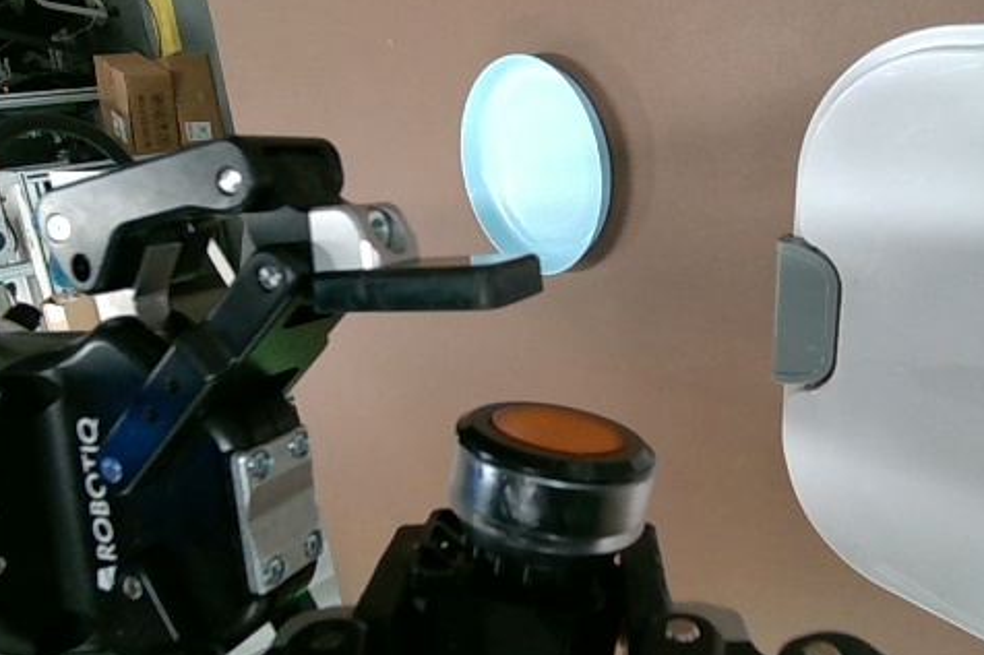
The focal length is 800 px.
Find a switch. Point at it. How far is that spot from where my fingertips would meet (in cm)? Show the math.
Where the fingertips would meet: at (525, 564), depth ≈ 16.4 cm
Switch: at (546, 488), depth ≈ 12.5 cm
Forward = object depth - fingertip depth = 12.5 - 16.4 = -3.9 cm
Right of the fingertips ≈ 0.6 cm
Down from the fingertips ≈ -2.6 cm
Distance = sqrt(forward^2 + right^2 + down^2) = sqrt((-3.9)^2 + 0.6^2 + (-2.6)^2) = 4.7 cm
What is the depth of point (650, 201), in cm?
60.1
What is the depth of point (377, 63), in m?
0.839
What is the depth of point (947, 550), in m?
0.317
